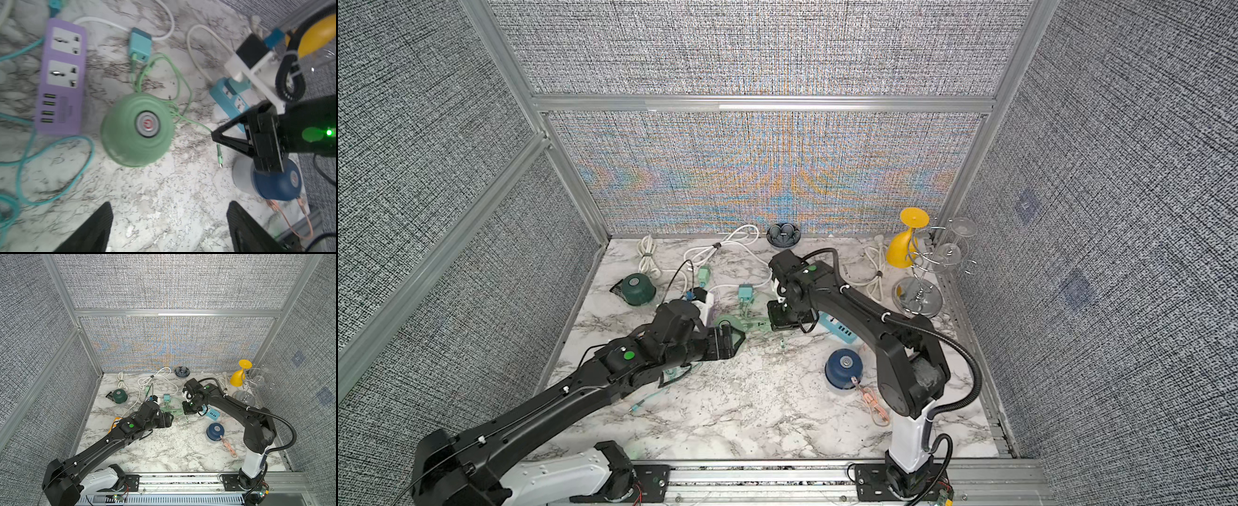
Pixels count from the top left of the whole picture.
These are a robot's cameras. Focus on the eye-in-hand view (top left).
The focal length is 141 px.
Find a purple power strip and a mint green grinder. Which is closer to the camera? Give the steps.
Purple power strip: at (61, 75), depth ≈ 18.9 cm
Mint green grinder: at (136, 134), depth ≈ 14.2 cm
Comparison: 14.2 < 18.9
Answer: mint green grinder
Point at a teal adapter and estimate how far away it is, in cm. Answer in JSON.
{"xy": [139, 45], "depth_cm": 26.1}
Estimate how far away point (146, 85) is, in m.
0.28
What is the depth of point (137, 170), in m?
0.25
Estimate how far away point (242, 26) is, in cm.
48.9
